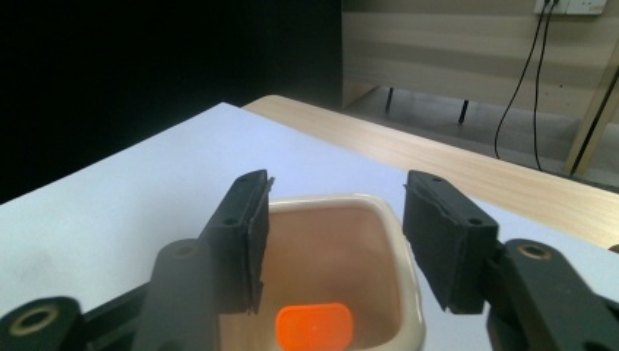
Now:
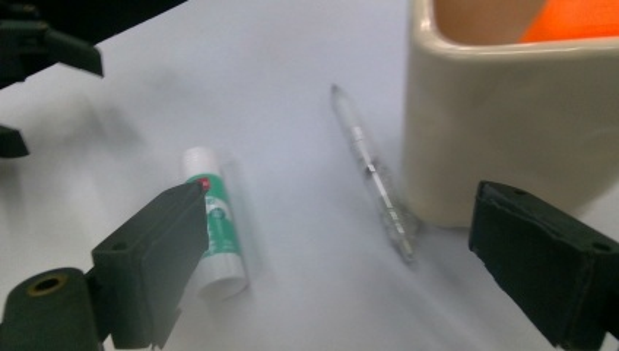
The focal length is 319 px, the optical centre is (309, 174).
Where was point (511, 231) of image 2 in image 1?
on the gripper
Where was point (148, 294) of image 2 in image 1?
on the gripper
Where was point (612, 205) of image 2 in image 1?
out of view
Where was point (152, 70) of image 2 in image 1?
[22, 253]
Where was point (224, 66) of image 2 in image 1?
[103, 247]
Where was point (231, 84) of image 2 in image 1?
[106, 269]
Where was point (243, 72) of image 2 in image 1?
[121, 254]
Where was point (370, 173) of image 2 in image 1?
out of view
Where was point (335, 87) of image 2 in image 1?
hidden
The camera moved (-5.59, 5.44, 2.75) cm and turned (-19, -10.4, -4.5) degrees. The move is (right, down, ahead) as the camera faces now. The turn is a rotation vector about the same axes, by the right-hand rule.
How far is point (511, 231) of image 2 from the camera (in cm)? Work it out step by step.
Match in image 1: it moves with the camera, so can't triangulate
Depth by eye ≈ 7.7 cm
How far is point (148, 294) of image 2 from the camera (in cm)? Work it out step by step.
Match in image 1: it moves with the camera, so can't triangulate
Depth by eye ≈ 6.4 cm
